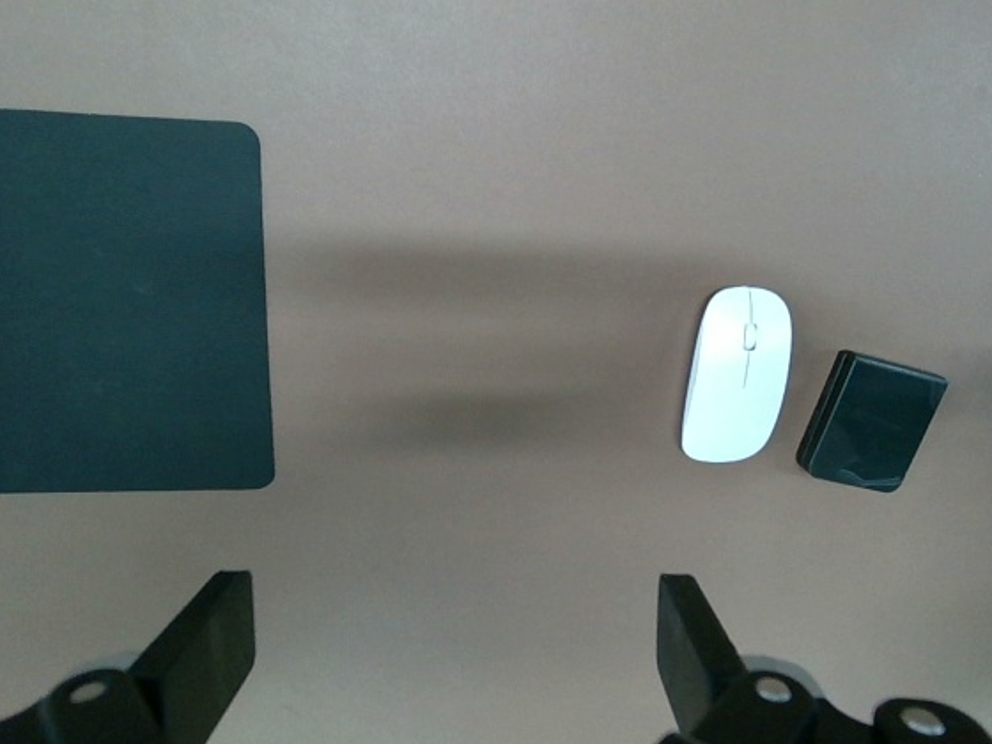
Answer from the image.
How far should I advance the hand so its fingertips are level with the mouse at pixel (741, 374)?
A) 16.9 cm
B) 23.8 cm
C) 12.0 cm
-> B
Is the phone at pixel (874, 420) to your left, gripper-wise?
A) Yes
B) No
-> B
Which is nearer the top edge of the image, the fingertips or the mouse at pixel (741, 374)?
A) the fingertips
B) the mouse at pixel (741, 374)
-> B
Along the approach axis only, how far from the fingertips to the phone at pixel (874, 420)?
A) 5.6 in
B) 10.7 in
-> B
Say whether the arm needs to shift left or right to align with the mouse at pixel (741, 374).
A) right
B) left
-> A
